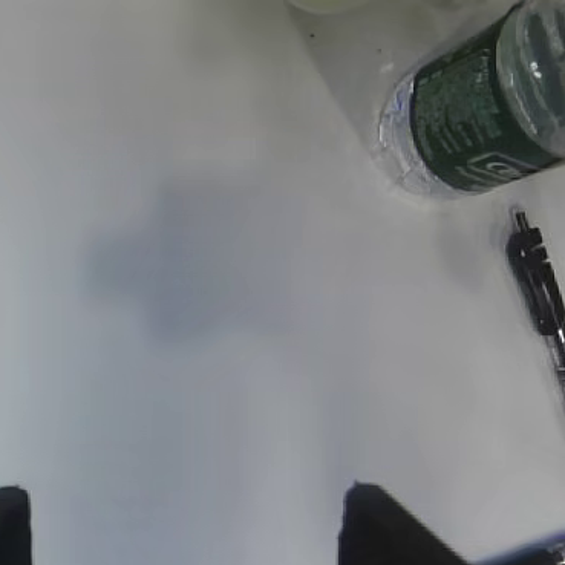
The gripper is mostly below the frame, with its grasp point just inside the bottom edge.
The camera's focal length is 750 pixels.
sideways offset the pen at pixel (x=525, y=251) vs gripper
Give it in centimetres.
I'd say 15.6 centimetres right.
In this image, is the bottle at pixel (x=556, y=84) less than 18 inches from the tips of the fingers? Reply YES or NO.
YES
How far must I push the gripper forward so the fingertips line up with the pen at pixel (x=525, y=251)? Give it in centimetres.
23.6 centimetres along the approach axis.
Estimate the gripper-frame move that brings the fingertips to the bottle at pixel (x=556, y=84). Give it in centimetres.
Move the gripper 11.6 centimetres right, 6.3 centimetres up and 14.9 centimetres forward.
